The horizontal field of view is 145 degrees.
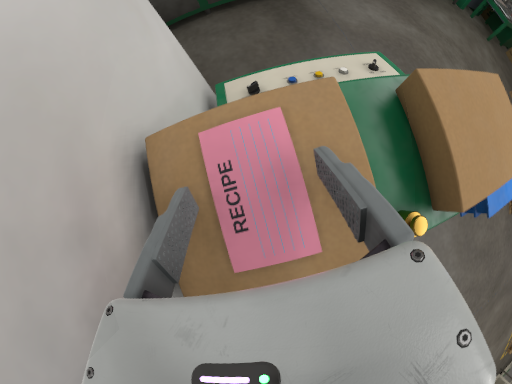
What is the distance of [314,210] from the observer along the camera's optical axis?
0.16 m

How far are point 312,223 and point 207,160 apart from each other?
0.10 meters

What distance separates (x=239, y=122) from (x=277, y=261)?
0.12 meters

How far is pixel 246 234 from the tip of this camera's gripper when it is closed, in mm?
48

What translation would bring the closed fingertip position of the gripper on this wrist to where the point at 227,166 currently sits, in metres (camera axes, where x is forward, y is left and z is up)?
(0.021, 0.021, 0.012)

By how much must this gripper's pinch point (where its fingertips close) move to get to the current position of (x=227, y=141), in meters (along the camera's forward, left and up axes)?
(0.022, 0.021, 0.034)

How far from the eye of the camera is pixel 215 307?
0.145 feet

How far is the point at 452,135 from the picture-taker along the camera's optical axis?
0.14 metres

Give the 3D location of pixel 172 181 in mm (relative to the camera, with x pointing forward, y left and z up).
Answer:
(176, 77, 10)

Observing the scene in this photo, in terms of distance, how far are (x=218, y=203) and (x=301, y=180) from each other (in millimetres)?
71

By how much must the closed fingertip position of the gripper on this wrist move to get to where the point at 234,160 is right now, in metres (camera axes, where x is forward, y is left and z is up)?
(0.020, 0.015, 0.017)

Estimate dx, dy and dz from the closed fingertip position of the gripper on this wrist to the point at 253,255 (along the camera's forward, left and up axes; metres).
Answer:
(0.016, -0.001, -0.062)

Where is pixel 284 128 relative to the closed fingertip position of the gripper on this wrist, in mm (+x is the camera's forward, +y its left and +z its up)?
(16, -27, 43)

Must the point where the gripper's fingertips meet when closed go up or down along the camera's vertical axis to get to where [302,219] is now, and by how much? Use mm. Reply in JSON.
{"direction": "down", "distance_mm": 31}

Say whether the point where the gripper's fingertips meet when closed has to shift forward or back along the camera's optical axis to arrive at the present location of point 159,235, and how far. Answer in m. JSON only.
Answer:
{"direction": "back", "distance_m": 0.046}

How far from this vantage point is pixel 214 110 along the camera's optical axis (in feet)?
0.57

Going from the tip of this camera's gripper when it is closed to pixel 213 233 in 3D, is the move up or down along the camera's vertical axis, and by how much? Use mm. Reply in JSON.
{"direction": "down", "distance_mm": 45}

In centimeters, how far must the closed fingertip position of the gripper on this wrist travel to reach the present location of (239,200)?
2.7

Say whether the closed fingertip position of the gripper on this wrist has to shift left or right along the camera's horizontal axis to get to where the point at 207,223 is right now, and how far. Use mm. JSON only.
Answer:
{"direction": "left", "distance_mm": 39}

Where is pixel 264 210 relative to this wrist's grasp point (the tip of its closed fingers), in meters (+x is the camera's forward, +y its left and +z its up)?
(0.016, -0.010, -0.024)
